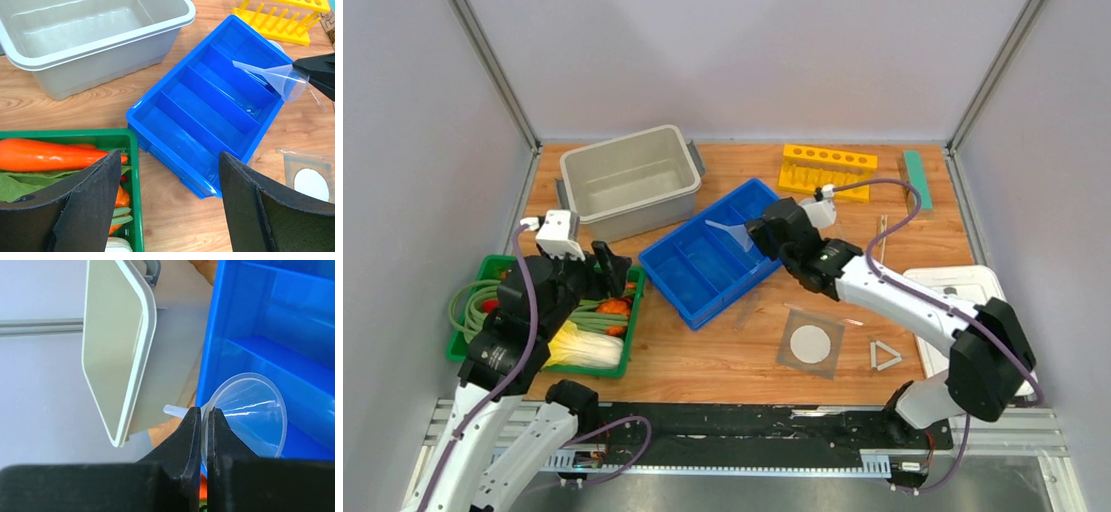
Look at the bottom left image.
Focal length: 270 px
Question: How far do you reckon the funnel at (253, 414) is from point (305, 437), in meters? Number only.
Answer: 0.166

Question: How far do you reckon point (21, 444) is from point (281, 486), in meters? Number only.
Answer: 0.719

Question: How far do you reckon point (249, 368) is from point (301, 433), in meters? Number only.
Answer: 0.104

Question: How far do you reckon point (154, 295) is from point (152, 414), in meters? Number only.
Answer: 0.207

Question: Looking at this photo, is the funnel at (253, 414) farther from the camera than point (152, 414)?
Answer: No

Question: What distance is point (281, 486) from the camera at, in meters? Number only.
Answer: 0.031

